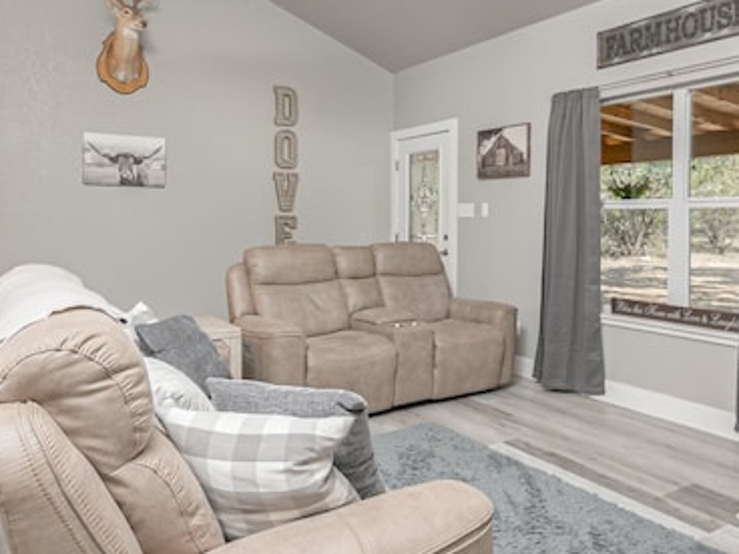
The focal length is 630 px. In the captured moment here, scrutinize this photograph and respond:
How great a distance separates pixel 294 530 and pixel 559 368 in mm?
3407

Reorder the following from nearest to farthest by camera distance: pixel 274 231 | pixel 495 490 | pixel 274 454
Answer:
pixel 274 454 → pixel 495 490 → pixel 274 231

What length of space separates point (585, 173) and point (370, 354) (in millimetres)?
1846

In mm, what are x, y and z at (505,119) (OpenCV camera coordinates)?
(1067, -1238, 4846)

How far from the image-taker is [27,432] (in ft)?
3.27

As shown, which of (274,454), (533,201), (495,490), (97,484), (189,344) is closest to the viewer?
(97,484)

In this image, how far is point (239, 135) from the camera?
5.50 meters

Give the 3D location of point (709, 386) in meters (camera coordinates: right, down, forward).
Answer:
(1.95, 0.62, 3.54)

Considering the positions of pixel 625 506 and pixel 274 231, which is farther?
pixel 274 231

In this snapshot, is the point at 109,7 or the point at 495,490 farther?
the point at 109,7

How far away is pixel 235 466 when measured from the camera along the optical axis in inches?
50.0

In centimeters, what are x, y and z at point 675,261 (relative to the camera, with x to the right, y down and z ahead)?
(191, -10, 383)

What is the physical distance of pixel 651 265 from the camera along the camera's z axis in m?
3.99

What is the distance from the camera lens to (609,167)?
4.22 metres

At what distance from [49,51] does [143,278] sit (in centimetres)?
182

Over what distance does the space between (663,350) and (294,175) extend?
11.3ft

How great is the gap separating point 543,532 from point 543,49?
3.39 m

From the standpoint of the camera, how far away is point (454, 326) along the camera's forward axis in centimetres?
443

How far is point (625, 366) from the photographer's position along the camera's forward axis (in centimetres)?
402

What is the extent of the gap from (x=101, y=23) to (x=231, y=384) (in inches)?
171

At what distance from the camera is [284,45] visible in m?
5.65

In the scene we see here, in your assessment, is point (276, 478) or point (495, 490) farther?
point (495, 490)

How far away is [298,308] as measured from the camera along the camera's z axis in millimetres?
4313
